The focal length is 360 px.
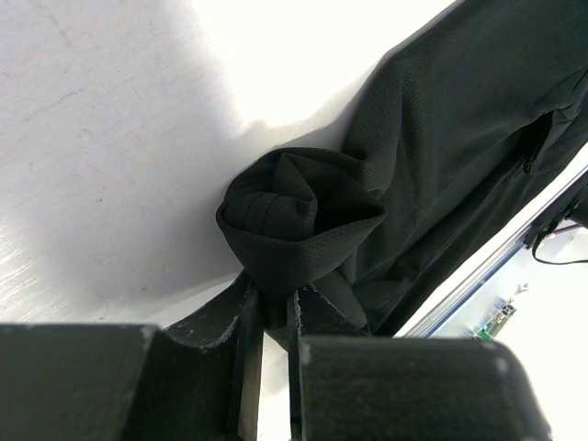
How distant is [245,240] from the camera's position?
11.0cm

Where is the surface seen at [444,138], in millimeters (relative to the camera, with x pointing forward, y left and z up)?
(178, -75, 42)

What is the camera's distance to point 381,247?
196 mm

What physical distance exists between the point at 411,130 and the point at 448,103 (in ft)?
0.088

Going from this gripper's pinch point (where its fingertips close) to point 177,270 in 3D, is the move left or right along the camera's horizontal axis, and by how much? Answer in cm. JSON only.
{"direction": "left", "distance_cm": 3.4}

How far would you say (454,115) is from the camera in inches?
6.78

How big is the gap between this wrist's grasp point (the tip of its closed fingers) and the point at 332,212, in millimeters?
34

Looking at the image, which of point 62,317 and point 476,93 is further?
point 476,93

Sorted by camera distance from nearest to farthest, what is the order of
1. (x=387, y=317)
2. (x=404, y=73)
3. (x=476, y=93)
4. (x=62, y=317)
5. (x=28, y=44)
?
(x=28, y=44) < (x=62, y=317) < (x=404, y=73) < (x=476, y=93) < (x=387, y=317)

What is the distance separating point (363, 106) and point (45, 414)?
0.126 m

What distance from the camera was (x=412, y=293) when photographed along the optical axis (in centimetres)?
28.7

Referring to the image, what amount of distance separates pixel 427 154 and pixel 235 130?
10.3 centimetres

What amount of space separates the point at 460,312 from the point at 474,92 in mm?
442

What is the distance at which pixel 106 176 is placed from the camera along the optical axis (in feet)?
0.295

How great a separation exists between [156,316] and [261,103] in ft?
0.282

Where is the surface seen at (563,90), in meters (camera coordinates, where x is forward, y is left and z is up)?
(0.215, -0.164, 0.080)

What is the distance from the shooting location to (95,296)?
0.110 meters

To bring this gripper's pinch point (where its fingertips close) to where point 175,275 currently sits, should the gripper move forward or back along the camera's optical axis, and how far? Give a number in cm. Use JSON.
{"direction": "back", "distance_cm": 2.3}

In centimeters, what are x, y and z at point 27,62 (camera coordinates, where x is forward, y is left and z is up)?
(6.7, 5.0, 3.1)

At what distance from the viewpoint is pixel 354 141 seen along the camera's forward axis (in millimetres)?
135

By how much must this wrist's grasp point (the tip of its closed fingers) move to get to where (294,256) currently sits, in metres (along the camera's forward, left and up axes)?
(-0.038, -0.006, 0.007)

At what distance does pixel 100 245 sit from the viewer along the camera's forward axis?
0.101 metres

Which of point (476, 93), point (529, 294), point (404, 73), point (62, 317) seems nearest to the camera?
point (62, 317)

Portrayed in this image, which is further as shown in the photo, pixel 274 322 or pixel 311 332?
pixel 274 322

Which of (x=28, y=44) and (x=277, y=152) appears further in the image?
(x=277, y=152)

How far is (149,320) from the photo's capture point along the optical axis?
0.132m

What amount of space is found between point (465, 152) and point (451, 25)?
8.2 centimetres
